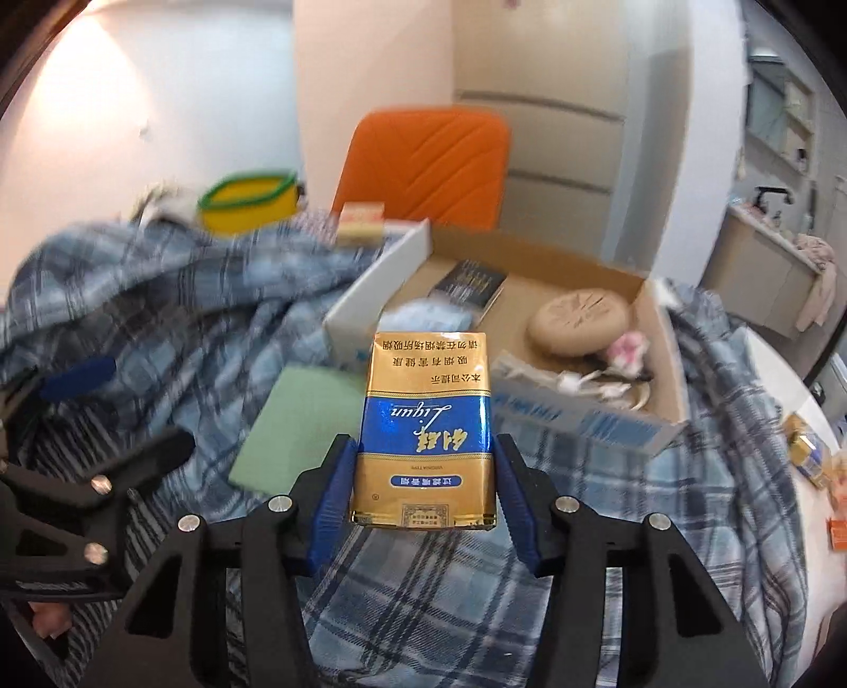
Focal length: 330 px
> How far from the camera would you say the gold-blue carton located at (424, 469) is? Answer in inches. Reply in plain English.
From where the picture was taken, the gold-blue carton located at (424, 469) is about 4.4 in away.
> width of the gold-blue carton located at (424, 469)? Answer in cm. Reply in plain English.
Width-wise, the gold-blue carton located at (424, 469) comes in at 5.0 cm.
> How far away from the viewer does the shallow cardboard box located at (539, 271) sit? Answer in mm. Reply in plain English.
The shallow cardboard box located at (539, 271) sits 304 mm from the camera.
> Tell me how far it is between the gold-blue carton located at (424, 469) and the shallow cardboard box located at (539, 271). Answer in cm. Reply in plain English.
The Euclidean distance from the gold-blue carton located at (424, 469) to the shallow cardboard box located at (539, 271) measures 25.8 cm.
